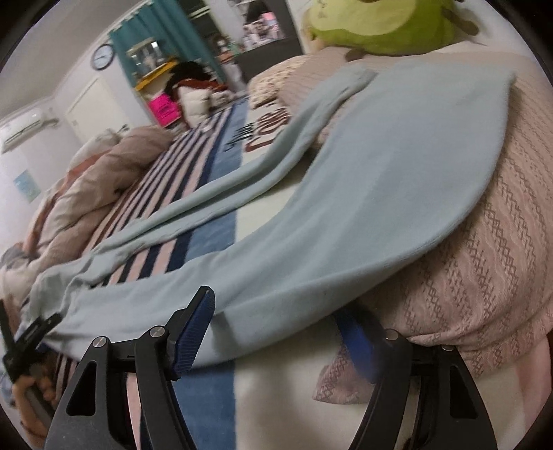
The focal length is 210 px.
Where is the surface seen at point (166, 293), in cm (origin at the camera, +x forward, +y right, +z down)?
(18.8, -10.4, 5.7)

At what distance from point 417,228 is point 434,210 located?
1.1 centimetres

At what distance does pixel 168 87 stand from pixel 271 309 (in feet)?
7.483

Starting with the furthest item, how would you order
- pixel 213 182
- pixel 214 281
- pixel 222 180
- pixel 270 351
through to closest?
1. pixel 213 182
2. pixel 222 180
3. pixel 214 281
4. pixel 270 351

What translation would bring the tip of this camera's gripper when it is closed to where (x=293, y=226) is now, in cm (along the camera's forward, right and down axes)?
(1.5, 1.4, -4.2)

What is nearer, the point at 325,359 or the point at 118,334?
the point at 325,359

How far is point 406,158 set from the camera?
0.260 ft

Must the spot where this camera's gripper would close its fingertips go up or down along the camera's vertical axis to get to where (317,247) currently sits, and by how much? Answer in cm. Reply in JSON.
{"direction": "up", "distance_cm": 3.0}

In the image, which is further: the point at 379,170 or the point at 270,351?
the point at 270,351

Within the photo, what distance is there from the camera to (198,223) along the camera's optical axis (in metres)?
0.260

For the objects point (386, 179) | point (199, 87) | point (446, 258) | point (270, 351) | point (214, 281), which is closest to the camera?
point (446, 258)

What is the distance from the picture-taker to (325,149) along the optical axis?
0.469ft

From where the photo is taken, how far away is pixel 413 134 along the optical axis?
0.077 metres

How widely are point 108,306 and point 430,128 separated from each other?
370 millimetres

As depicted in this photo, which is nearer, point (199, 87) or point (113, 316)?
point (113, 316)

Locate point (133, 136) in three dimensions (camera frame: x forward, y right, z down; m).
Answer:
(0.744, -0.626, -0.452)

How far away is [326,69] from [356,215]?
1.111 ft

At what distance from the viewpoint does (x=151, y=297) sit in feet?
0.640

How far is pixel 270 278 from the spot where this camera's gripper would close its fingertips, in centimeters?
1.0

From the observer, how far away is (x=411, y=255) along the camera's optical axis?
0.064 meters

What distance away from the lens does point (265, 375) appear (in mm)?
107

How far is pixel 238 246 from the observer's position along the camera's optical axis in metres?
0.183

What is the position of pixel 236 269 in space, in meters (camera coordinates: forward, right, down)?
(0.163, -0.027, 0.027)

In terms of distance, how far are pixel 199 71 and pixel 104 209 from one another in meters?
1.636

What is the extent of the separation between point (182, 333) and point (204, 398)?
0.080 metres

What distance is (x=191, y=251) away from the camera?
229 millimetres

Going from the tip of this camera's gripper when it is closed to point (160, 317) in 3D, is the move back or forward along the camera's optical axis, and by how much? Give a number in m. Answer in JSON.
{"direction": "forward", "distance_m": 0.035}
